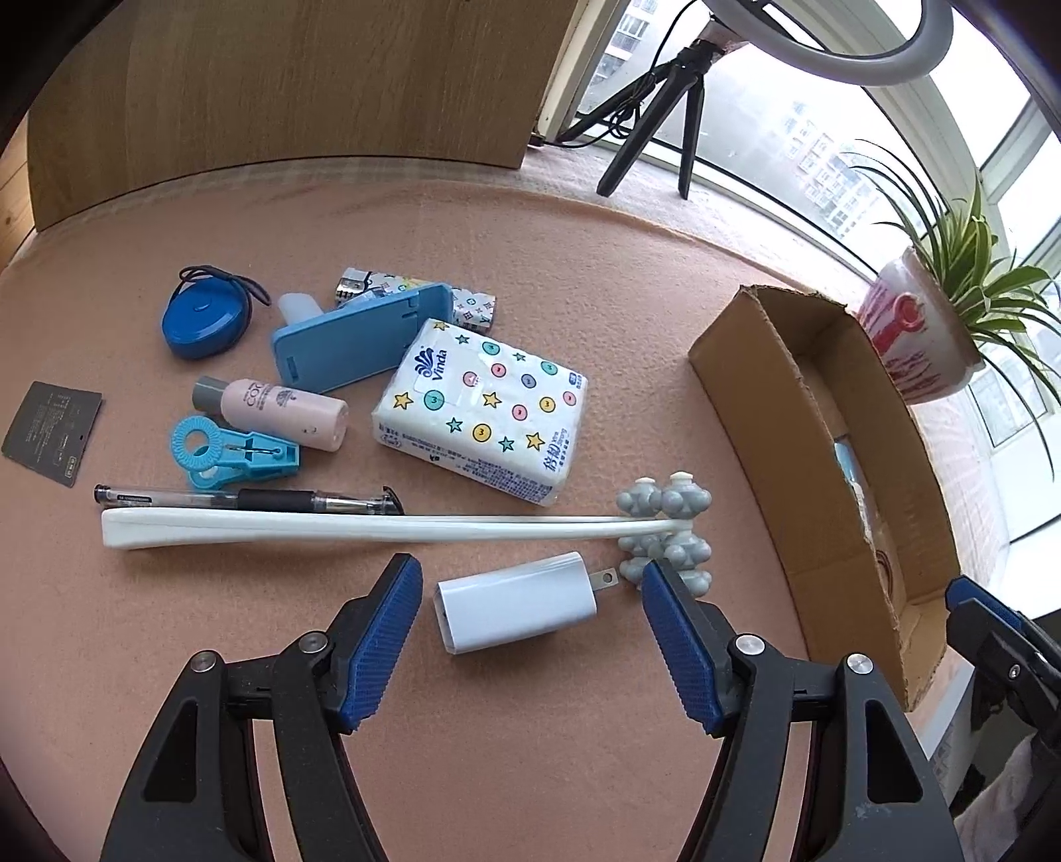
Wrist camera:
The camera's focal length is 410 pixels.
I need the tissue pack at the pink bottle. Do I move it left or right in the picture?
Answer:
left
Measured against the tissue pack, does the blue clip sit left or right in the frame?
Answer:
left
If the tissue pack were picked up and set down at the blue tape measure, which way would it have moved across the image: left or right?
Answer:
left
